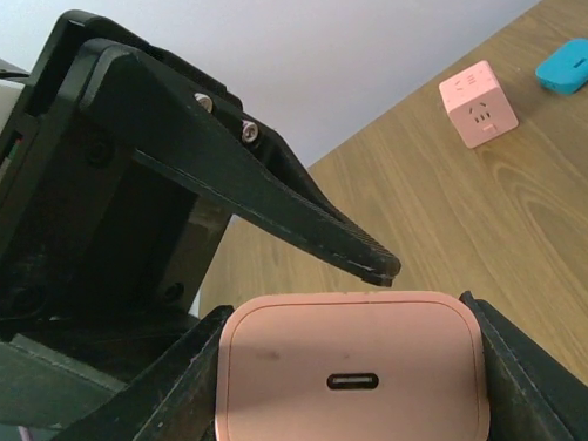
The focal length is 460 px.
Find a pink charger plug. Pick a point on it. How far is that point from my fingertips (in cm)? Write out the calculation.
Where the fingertips would meet: pixel (352, 328), depth ≈ 9.6 cm
Pink charger plug: pixel (350, 374), depth ≈ 7.3 cm
Ahead = object depth − fingertip depth = 7.3 − 9.6 = -2.3 cm
Right of the fingertips ≈ -0.1 cm
Down from the fingertips ≈ -0.1 cm
Total distance = √(ahead² + right² + down²) = √((-2.3)² + (-0.1)² + (-0.1)²) = 2.3 cm
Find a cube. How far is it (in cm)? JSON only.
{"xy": [479, 104], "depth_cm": 47.2}
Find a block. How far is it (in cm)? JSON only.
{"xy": [573, 65], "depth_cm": 48.0}
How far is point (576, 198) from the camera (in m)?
0.391
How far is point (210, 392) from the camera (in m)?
0.072
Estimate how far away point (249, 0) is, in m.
0.605
